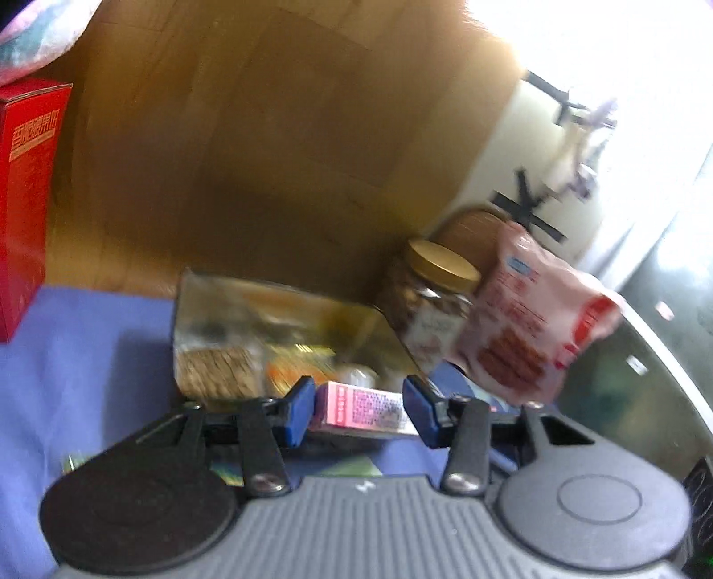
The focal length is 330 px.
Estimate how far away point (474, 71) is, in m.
0.265
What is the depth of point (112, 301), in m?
0.254
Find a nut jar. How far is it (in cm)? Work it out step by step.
Position in the image: (424, 298)
Edge pixels: (386, 279), (462, 327)
Apparent size = sqrt((462 - 386)**2 + (327 - 279)**2) = 90 px
Actual size ~ 10.6 cm
Distance from the camera = focal length * actual size / apparent size = 330 * 10.6 / 90 = 38.9 cm
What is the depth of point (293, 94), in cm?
24.2
